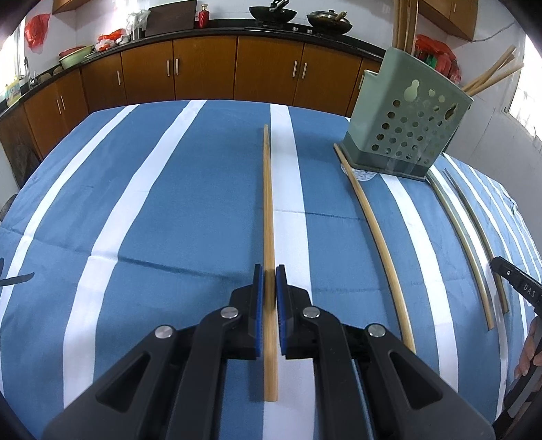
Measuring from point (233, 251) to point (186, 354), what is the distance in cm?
7.9

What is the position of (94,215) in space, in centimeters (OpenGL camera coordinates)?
(-14.8, 0.4, -13.1)

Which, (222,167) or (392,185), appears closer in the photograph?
(222,167)

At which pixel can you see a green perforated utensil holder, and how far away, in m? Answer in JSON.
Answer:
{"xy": [407, 134], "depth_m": 0.179}

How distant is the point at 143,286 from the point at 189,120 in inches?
8.54

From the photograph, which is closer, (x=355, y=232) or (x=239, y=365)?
(x=239, y=365)

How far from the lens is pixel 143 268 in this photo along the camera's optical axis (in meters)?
0.115

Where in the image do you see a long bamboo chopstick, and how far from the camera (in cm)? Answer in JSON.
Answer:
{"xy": [267, 202], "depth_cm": 16.1}

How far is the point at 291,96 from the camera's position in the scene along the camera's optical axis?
1133 mm

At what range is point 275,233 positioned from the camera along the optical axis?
14.7 centimetres

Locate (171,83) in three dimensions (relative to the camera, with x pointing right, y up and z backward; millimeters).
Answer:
(-597, 826, -976)

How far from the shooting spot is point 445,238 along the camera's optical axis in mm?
169

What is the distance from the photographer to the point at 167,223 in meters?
0.139

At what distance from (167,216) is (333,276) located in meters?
0.124

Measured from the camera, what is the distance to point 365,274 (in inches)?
5.30

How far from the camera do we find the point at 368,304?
12.0 centimetres

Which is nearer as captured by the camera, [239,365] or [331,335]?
[331,335]

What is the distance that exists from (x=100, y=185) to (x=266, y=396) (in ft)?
0.710

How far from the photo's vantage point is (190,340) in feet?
0.214
